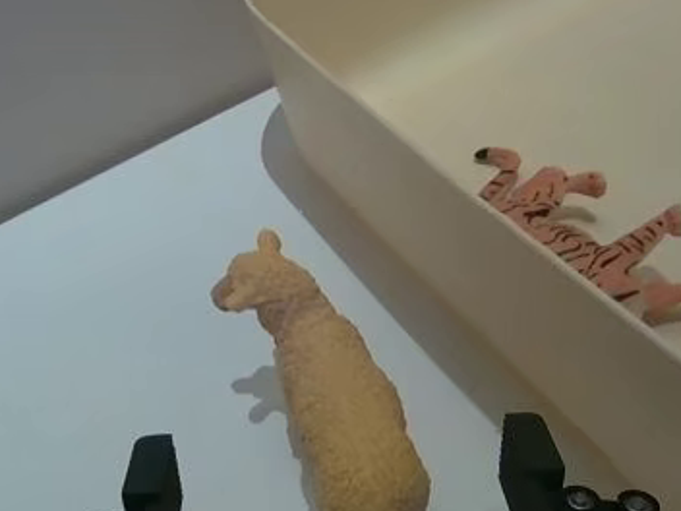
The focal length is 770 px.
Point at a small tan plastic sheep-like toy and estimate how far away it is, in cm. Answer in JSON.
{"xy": [370, 480], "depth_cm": 16.1}
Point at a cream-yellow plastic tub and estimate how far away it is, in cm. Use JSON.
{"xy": [581, 4], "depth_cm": 35.1}
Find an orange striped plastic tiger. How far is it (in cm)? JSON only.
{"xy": [529, 204], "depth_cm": 24.1}
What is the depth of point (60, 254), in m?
0.299
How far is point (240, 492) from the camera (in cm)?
22.3
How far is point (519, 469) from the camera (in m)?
0.164
